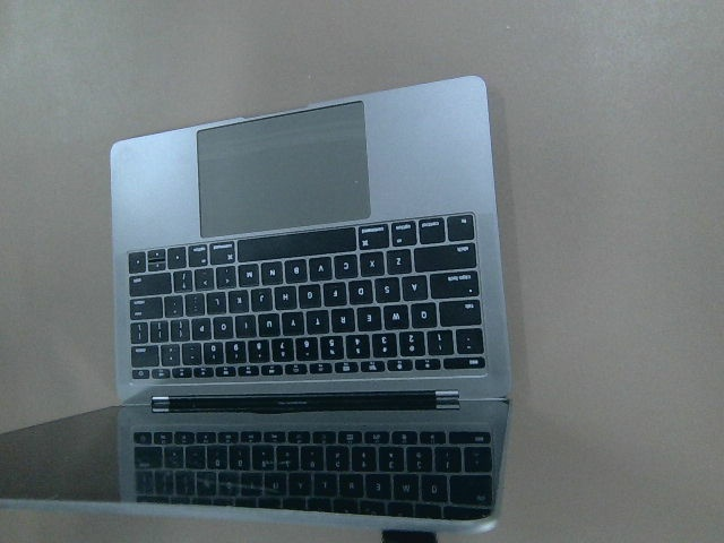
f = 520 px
Prompt: Does the gap between the lens and the spot at (637, 101) exceed 200 mm?
[a] No [b] Yes
Response: [b] Yes

Prompt: What's the distance from my viewpoint to the spot at (518, 282)?
[a] 341 mm [b] 170 mm
Response: [a] 341 mm

Prompt: is the spot at (79, 368) nearer to camera compared to the spot at (694, 28)
[a] No [b] Yes
Response: [a] No

Prompt: In this picture, how far from the camera is the spot at (358, 466)?
[a] 544 mm [b] 270 mm [c] 1096 mm [d] 134 mm
Response: [b] 270 mm

